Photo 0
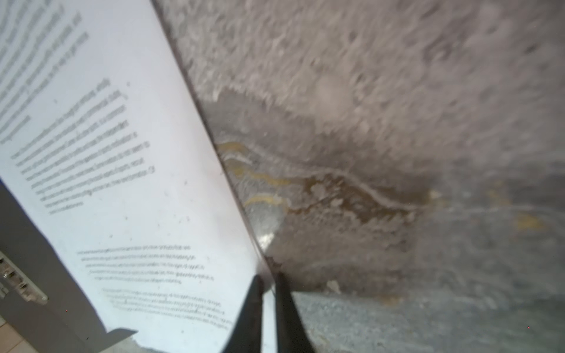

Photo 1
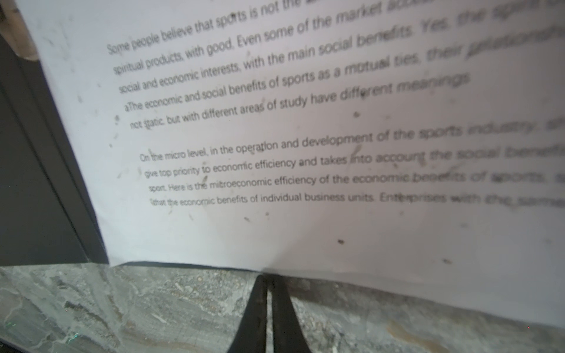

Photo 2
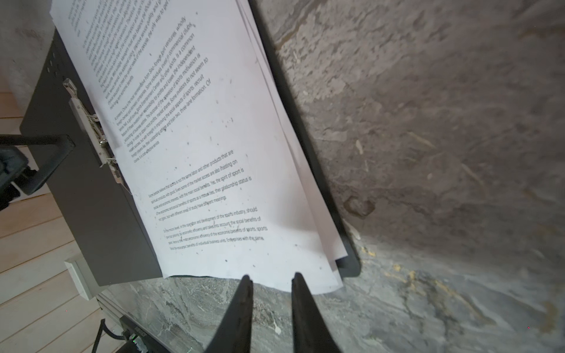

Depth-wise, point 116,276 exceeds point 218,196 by 18.8 centimetres.
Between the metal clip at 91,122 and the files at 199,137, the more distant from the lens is the metal clip.
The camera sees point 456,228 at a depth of 8.3 centimetres.
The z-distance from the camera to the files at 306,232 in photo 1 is 7.8 centimetres.
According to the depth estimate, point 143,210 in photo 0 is 10.9 centimetres from the camera.
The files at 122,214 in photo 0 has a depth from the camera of 11.8 centimetres.
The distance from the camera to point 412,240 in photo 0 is 6.5 centimetres.
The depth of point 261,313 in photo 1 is 6.9 centimetres.
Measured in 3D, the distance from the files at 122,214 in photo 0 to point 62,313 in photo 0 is 29.9 centimetres.
